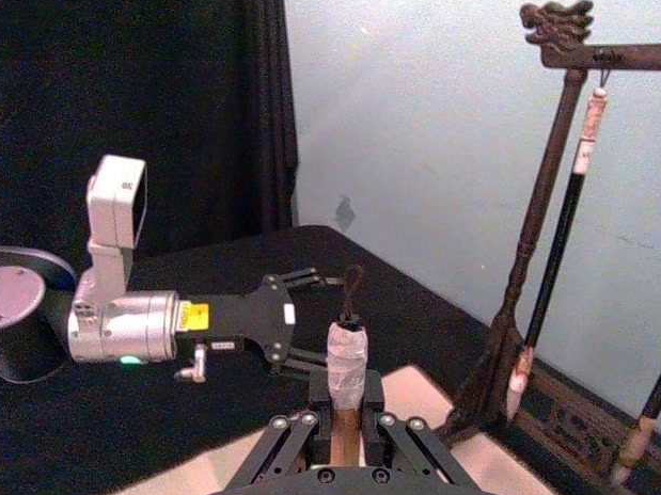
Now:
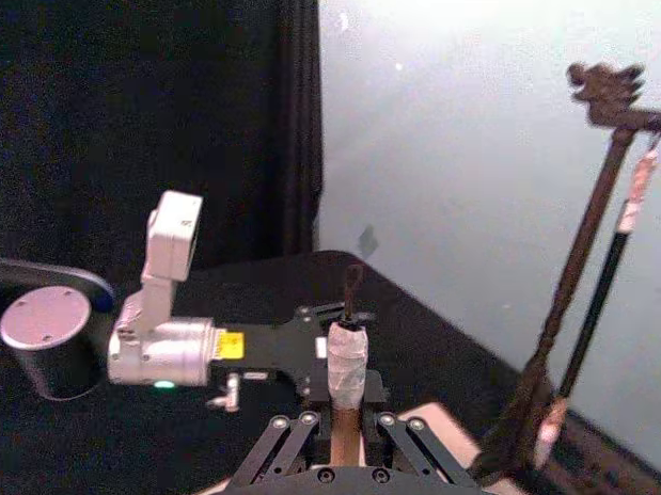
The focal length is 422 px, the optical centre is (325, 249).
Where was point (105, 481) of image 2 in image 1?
[81, 462]
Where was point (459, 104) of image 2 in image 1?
[425, 64]
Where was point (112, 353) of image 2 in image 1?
[72, 331]
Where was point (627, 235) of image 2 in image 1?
[582, 177]
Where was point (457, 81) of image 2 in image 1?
[422, 41]
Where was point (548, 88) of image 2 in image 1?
[510, 40]
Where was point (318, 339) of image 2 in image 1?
[286, 306]
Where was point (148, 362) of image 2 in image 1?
[110, 337]
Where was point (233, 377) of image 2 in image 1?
[200, 348]
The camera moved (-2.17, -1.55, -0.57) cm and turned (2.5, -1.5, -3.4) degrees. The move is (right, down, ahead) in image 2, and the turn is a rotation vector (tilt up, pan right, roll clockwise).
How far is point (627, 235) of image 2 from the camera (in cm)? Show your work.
In image 1: (582, 177)
Lens distortion: small
Without the rotation = (582, 177) rotated by (-2.5, 1.5, 3.4) degrees = (599, 211)
Disparity in x = 599 − 627 = -28 px
Pixels from centre = 599 − 325 = 274 px
Depth = (focal length × move right − pixels from centre × move ahead) / disparity = (422 × (-2.17) − 274 × (-0.57)) / (-28) = (-915.74 − (-156.18)) / (-28) = -759.56 / (-28) = 27.1 cm
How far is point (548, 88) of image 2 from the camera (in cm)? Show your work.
In image 1: (510, 40)
Lens distortion: small
Without the rotation = (510, 40) rotated by (-2.5, 1.5, 3.4) degrees = (531, 72)
Disparity in x = 531 − 548 = -17 px
Pixels from centre = 531 − 325 = 206 px
Depth = (focal length × move right − pixels from centre × move ahead) / disparity = (422 × (-2.17) − 206 × (-0.57)) / (-17) = (-915.74 − (-117.42)) / (-17) = -798.32 / (-17) = 47.0 cm
